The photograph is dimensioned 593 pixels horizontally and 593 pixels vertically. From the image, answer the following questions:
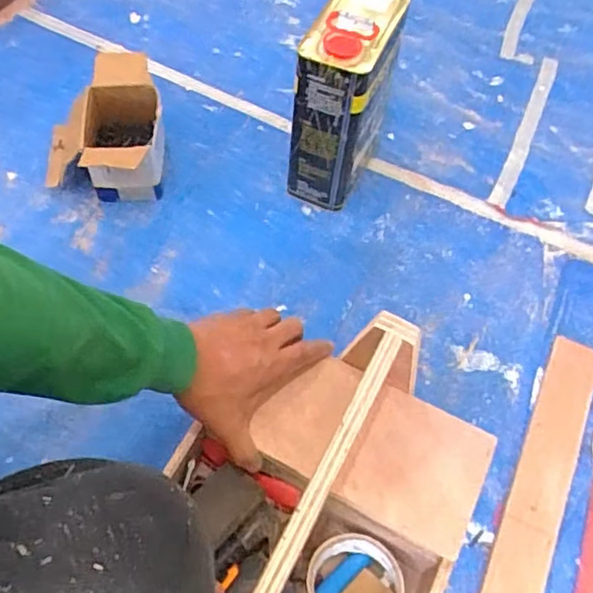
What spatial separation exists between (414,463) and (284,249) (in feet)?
1.11

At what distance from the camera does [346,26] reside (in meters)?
0.68

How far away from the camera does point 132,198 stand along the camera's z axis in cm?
84.6

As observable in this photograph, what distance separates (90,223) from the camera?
824 millimetres

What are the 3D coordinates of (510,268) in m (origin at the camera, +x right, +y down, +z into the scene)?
(0.274, -0.037, 0.818)

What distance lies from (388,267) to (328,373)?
233 millimetres

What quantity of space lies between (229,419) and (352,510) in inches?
5.78

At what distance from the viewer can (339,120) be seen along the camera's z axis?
707mm

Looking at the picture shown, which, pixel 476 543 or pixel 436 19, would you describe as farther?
pixel 436 19

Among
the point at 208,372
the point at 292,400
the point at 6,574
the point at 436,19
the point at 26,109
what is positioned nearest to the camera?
the point at 6,574

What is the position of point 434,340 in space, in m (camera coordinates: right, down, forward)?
(0.164, 0.052, 0.761)

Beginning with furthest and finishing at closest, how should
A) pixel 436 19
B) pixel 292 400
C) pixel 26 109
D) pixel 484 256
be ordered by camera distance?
pixel 436 19 > pixel 26 109 > pixel 484 256 > pixel 292 400

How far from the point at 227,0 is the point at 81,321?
0.83 m

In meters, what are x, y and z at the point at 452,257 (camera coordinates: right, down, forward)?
(0.199, -0.051, 0.812)

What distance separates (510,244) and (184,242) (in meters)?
0.43

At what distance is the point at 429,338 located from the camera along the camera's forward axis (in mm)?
762

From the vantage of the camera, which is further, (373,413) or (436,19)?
(436,19)

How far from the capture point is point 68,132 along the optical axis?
861 mm

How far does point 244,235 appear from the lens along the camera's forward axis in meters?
0.83

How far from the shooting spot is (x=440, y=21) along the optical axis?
1048 mm

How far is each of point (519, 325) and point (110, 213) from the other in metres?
0.55

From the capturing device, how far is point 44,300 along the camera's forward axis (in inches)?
16.38
